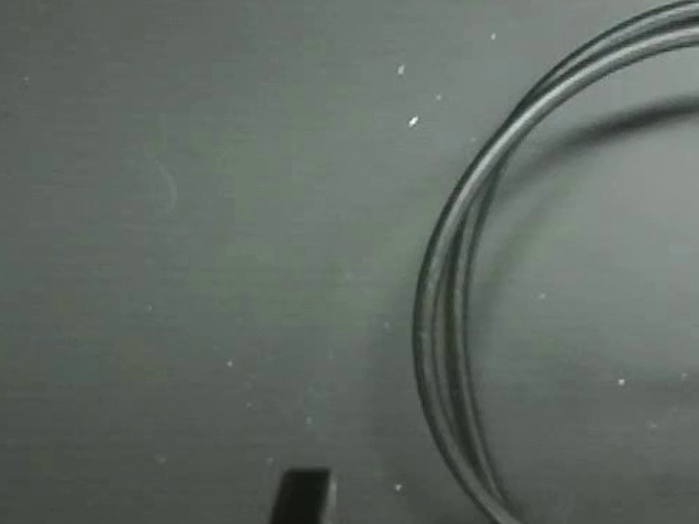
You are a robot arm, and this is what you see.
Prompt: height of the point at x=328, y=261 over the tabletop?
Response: 0.0 cm

